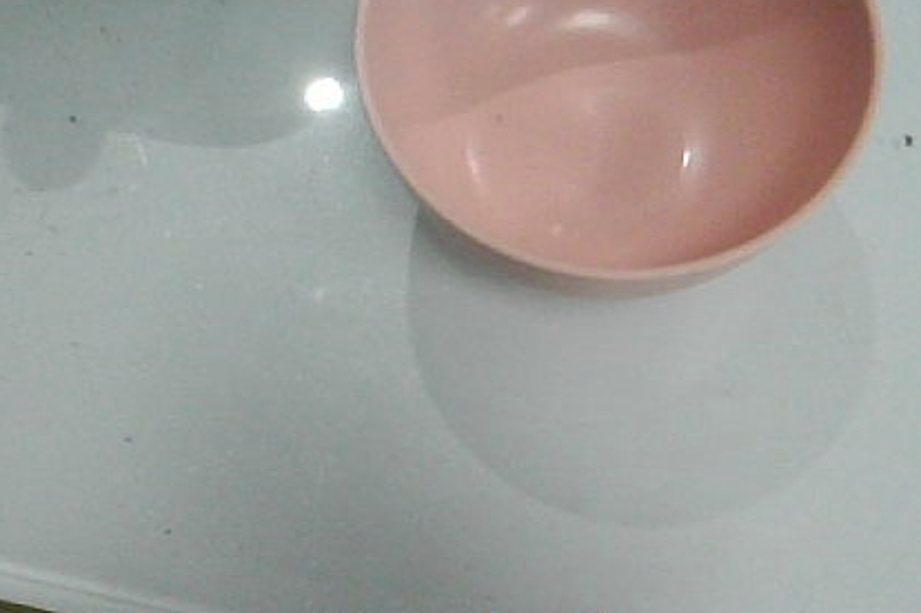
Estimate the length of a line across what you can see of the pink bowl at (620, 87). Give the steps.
True size ≈ 13.3 cm
Edges: (362, 89), (875, 89)
Size in the image = 875 − 362 = 513 px
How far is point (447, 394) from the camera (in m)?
0.316
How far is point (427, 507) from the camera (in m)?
0.305
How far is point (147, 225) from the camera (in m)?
0.332
